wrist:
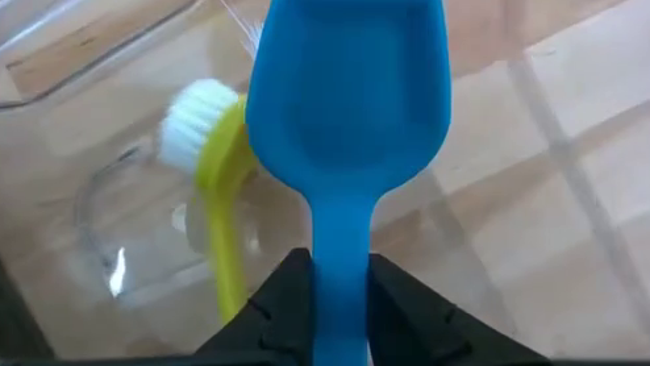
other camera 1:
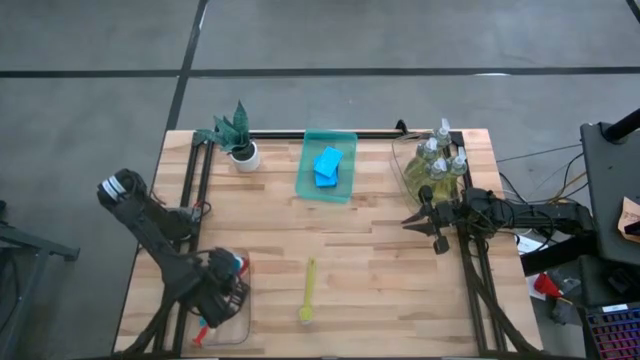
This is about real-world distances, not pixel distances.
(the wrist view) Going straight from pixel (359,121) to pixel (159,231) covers 5.6 inches.
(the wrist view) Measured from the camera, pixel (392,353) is 3.1 inches away.
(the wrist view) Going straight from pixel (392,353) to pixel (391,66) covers 2.1 inches.
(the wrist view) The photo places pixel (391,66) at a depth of 3.3 inches.
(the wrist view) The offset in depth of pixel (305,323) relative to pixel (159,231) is -4.9 inches.
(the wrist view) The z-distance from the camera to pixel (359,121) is 3.3 inches.
